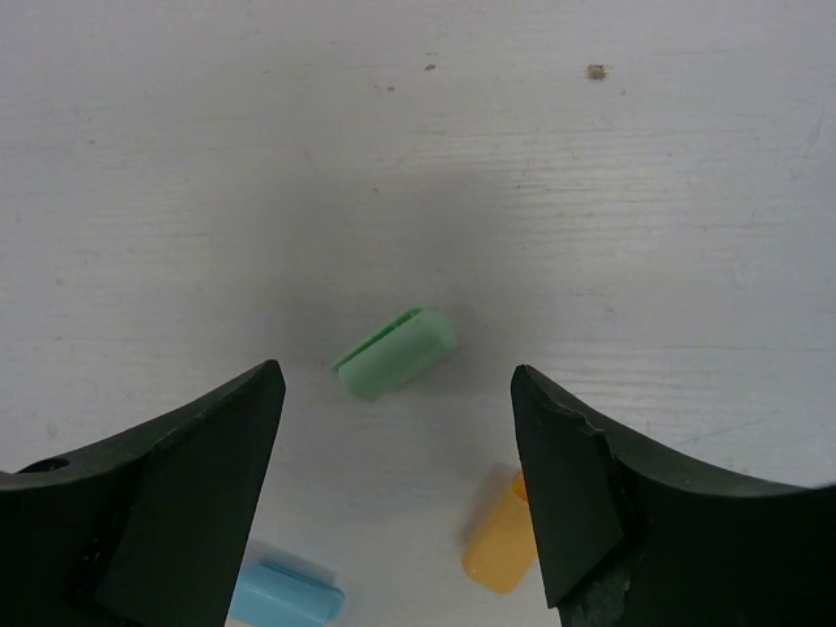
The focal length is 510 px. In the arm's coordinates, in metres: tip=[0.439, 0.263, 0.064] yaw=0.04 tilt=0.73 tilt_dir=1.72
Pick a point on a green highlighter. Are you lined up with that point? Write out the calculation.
Green highlighter: at (419, 338)
Going straight down, the gripper lands at: (407, 358)
Offset right in the picture: about 0.004 m
Offset up in the picture: about 0.007 m
Picture right, in the arm's axes = (cos(yaw), sin(yaw)) = (cos(0.04), sin(0.04)) = (0.999, 0.040)
Picture up, in the arm's axes = (-sin(yaw), cos(yaw)) = (-0.040, 0.999)
Move = offset right * picture right + offset up * picture up = 0.004 * (0.999, 0.040) + 0.007 * (-0.040, 0.999) = (0.004, 0.007) m
Goal = tip + move = (0.439, 0.263) + (0.004, 0.007) = (0.443, 0.270) m
Distance to move = sqrt(0.004^2 + 0.007^2) = 0.008 m
Lined up (within 0.02 m)? 0.008 < 0.02, so yes
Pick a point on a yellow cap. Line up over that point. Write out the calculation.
Yellow cap: at (500, 554)
Going straight down, the gripper lands at: (407, 358)
Offset right in the picture: about 0.034 m
Offset up in the picture: about -0.075 m
Picture right, in the arm's axes = (cos(yaw), sin(yaw)) = (cos(0.04), sin(0.04)) = (0.999, 0.040)
Picture up, in the arm's axes = (-sin(yaw), cos(yaw)) = (-0.040, 0.999)
Move = offset right * picture right + offset up * picture up = 0.034 * (0.999, 0.040) + (-0.075) * (-0.040, 0.999) = (0.037, -0.074) m
Goal = tip + move = (0.439, 0.263) + (0.037, -0.074) = (0.476, 0.189) m
Distance to move = sqrt(0.037^2 + (-0.074)^2) = 0.083 m
Already lined up (within 0.02 m)? 0.083 >= 0.02, so no
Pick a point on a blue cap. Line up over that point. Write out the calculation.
Blue cap: at (271, 597)
Going straight down, the gripper lands at: (407, 358)
Offset right in the picture: about -0.054 m
Offset up in the picture: about -0.100 m
Picture right, in the arm's axes = (cos(yaw), sin(yaw)) = (cos(0.04), sin(0.04)) = (0.999, 0.040)
Picture up, in the arm's axes = (-sin(yaw), cos(yaw)) = (-0.040, 0.999)
Move = offset right * picture right + offset up * picture up = -0.054 * (0.999, 0.040) + (-0.100) * (-0.040, 0.999) = (-0.050, -0.102) m
Goal = tip + move = (0.439, 0.263) + (-0.050, -0.102) = (0.389, 0.161) m
Distance to move = sqrt((-0.050)^2 + (-0.102)^2) = 0.114 m
Already lined up (within 0.02 m)? 0.114 >= 0.02, so no
